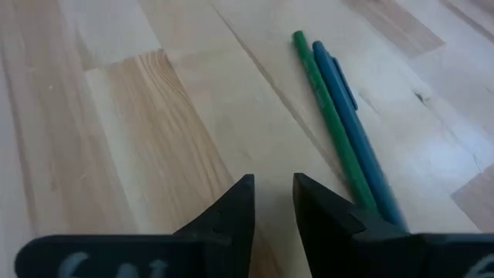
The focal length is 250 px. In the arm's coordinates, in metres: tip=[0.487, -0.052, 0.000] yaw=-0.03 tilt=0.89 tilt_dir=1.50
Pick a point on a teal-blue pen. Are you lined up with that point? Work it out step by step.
Teal-blue pen: pixel (340, 93)
Going straight down, the gripper lands at: (271, 188)
Gap right in the image ~ 0.039 m
Gap up in the image ~ 0.053 m
Image right, in the arm's axes = (cos(yaw), sin(yaw)) = (cos(-0.03), sin(-0.03)) = (1.000, -0.030)
Image up, in the arm's axes = (-sin(yaw), cos(yaw)) = (0.030, 1.000)
Move = gap right * image right + gap up * image up = 0.039 * (1.000, -0.030) + 0.053 * (0.030, 1.000) = (0.041, 0.052) m
Target = tip + move = (0.487, -0.052) + (0.041, 0.052) = (0.528, 0.000) m
Length of the move = sqrt(0.041**2 + 0.052**2) = 0.066 m
Lined up (within 0.02 m)? 0.066 >= 0.02, so no
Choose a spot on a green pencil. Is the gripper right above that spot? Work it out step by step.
Green pencil: pixel (359, 188)
Going straight down, the gripper lands at: (271, 188)
Gap right in the image ~ 0.040 m
Gap up in the image ~ 0.000 m
Image right, in the arm's axes = (cos(yaw), sin(yaw)) = (cos(-0.03), sin(-0.03)) = (1.000, -0.030)
Image up, in the arm's axes = (-sin(yaw), cos(yaw)) = (0.030, 1.000)
Move = gap right * image right + gap up * image up = 0.040 * (1.000, -0.030) + 0.000 * (0.030, 1.000) = (0.040, -0.001) m
Target = tip + move = (0.487, -0.052) + (0.040, -0.001) = (0.527, -0.053) m
Length of the move = sqrt(0.040**2 + (-0.001)**2) = 0.040 m
Lined up (within 0.02 m)? 0.040 >= 0.02, so no
